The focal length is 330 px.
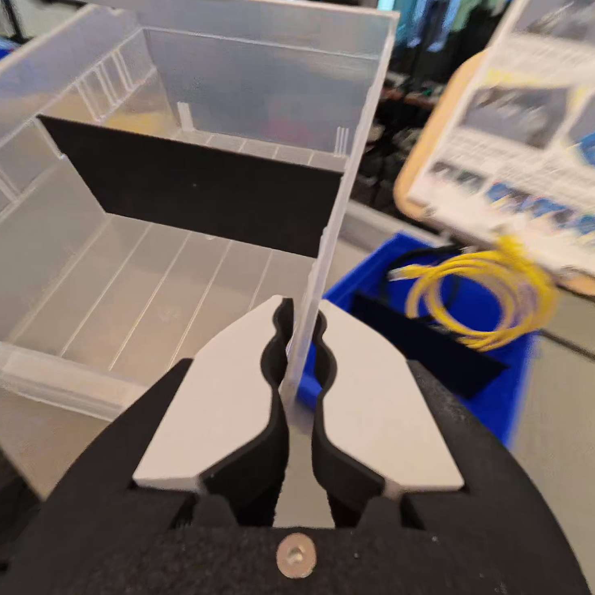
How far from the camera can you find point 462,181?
1.614 ft

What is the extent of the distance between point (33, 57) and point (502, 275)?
408 millimetres

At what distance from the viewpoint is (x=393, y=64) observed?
293.8 cm

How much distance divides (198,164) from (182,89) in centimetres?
15.1

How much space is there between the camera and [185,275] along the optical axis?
0.245 metres

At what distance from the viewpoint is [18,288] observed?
0.215 m

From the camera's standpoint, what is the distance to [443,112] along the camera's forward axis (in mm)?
510

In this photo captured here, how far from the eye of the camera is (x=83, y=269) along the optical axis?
244mm

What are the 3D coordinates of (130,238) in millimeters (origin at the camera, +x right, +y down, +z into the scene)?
(-130, -43, 262)

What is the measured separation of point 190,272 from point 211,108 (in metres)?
0.165

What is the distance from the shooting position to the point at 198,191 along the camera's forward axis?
22.4 cm

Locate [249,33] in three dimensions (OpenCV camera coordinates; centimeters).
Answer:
(-3.6, -19.4, 26.7)

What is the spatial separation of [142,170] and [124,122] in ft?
0.316

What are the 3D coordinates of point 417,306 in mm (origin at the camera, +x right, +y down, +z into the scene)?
(193, 19, 522)

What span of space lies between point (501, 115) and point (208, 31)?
404 millimetres

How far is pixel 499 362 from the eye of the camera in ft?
1.140

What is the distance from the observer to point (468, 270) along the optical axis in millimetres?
352
